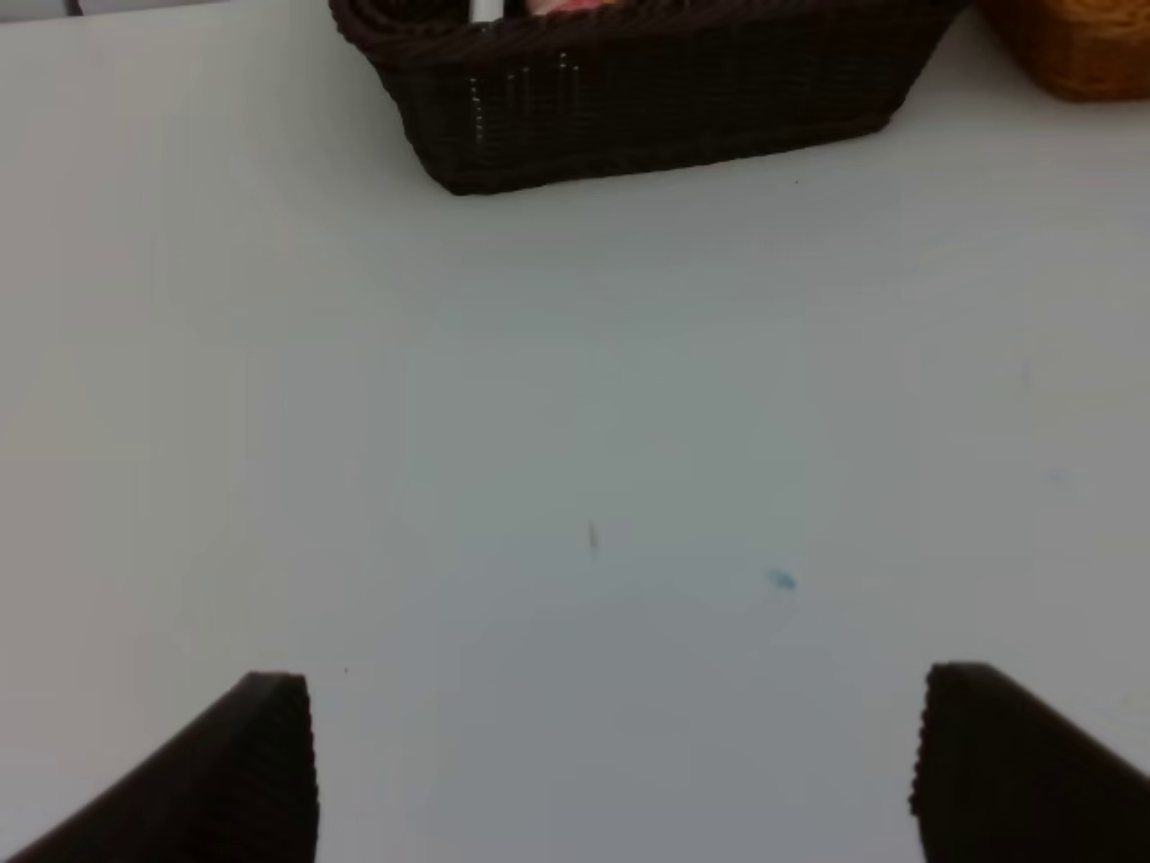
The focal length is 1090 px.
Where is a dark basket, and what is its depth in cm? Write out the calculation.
Pixel: (636, 85)
Opposite edges: (394, 97), (904, 97)
Span in the image = 904 − 394 = 510 px
Real span ≈ 24.8 cm
Distance = focal length × real span / span in the image = 1090 × 24.8 / 510 = 53.0 cm
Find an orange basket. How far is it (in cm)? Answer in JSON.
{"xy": [1084, 49], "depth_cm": 53.7}
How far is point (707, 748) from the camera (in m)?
0.374
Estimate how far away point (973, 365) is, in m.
0.482
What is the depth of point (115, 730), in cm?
37.2
